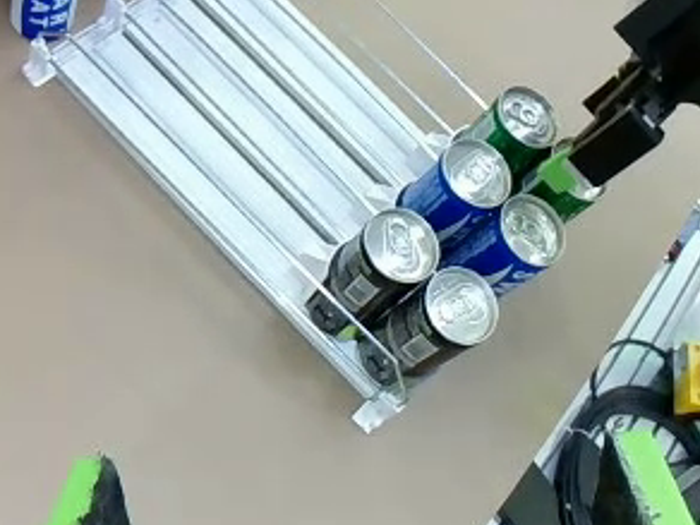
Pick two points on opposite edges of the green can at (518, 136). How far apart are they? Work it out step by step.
True size ≈ 5.4 cm
Opposite edges: (489, 104), (541, 161)
Size in the image = √((541 - 489)² + (161 - 104)²) = 77 px
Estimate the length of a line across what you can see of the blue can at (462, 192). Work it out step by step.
True size ≈ 4.7 cm
Opposite edges: (435, 165), (486, 216)
Size in the image = √((486 - 435)² + (216 - 165)²) = 72 px
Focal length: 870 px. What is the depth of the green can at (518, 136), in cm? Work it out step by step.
Depth = focal length · true size / size in the image = 870 · 5.4 / 77 = 61.0 cm
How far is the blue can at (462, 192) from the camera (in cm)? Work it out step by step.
Depth = focal length · true size / size in the image = 870 · 4.7 / 72 = 56.8 cm
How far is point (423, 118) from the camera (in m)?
0.757
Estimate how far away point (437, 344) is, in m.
0.542
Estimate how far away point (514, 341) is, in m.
0.693
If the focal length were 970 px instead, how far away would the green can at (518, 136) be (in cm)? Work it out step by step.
Depth = focal length · true size / size in the image = 970 · 5.4 / 77 = 68.0 cm
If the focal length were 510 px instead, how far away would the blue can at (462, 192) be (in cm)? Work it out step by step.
Depth = focal length · true size / size in the image = 510 · 4.7 / 72 = 33.3 cm
